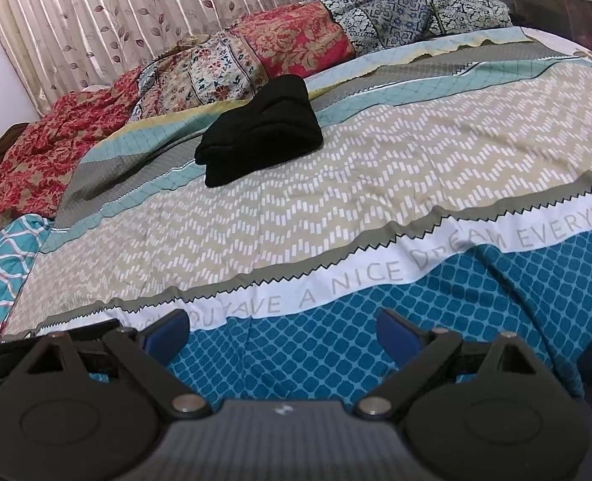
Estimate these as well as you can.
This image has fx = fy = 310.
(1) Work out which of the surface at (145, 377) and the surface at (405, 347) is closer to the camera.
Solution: The closer one is the surface at (145, 377).
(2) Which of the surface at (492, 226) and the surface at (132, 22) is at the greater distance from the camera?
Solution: The surface at (132, 22) is deeper.
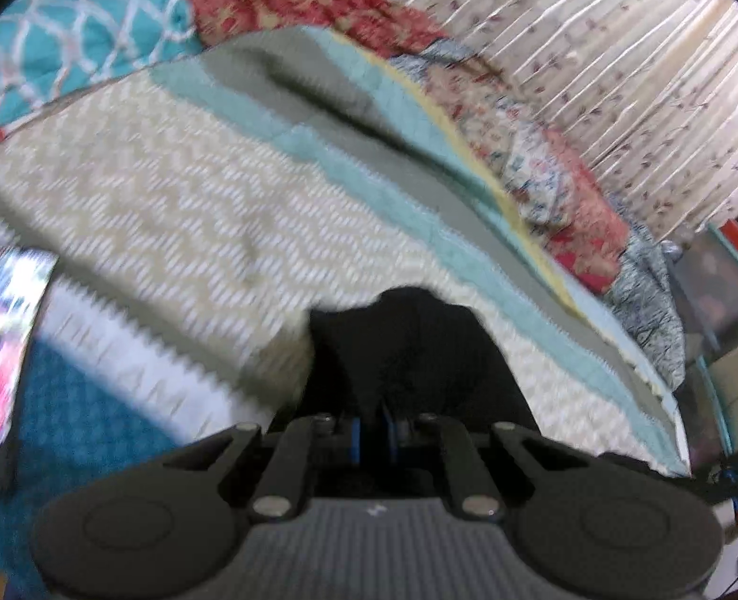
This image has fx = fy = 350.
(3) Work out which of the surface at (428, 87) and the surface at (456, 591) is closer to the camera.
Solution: The closer one is the surface at (456, 591).
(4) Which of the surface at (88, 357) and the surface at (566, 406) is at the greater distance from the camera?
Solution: The surface at (566, 406) is deeper.
